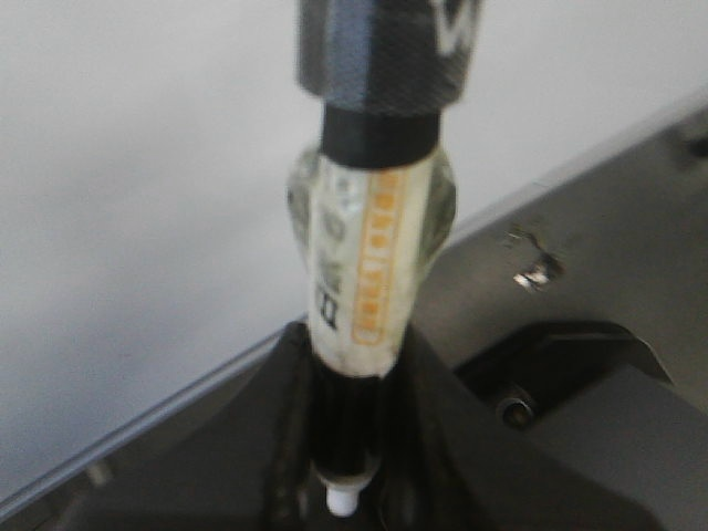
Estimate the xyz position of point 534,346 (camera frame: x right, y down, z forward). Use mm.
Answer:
(304, 179, 919)

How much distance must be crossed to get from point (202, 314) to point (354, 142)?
0.23m

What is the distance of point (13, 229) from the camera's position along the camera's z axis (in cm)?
19.5

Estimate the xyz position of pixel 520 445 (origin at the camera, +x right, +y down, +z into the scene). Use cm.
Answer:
(2.2, 2.8, 7.4)

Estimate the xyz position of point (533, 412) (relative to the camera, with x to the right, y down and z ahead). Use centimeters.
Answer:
(27.4, 26.3, 83.8)

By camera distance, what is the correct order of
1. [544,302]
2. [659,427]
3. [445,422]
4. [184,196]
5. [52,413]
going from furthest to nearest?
[544,302] > [659,427] > [52,413] > [184,196] > [445,422]

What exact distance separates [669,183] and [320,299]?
1.13 meters

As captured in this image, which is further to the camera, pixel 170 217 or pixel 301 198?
pixel 170 217

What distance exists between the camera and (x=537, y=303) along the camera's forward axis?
3.329 feet

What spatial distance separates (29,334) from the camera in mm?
233

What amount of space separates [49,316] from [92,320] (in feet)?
0.06

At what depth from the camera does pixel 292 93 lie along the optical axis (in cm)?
20.8

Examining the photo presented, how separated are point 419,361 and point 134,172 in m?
0.15

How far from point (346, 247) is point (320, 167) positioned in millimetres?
13

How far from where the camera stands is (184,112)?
0.632 feet

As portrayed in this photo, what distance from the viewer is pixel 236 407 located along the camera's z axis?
8.3 cm

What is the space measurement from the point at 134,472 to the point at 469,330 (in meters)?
0.98

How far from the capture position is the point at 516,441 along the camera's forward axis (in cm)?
7.4

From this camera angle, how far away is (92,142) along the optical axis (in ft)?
0.61

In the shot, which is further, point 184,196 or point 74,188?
point 184,196

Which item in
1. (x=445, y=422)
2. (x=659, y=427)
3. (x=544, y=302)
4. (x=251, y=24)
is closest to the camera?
(x=445, y=422)

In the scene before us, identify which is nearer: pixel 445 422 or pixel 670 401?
pixel 445 422

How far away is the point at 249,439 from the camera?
74 millimetres
